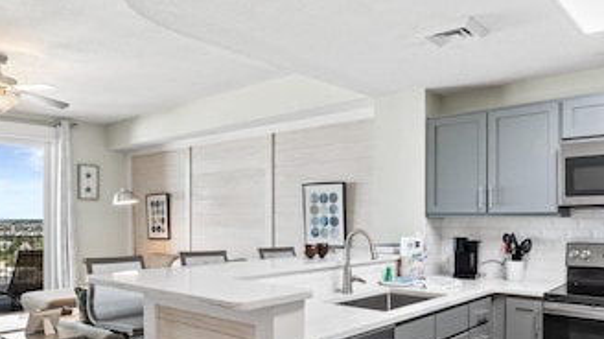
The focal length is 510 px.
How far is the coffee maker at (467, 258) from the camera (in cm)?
397.7
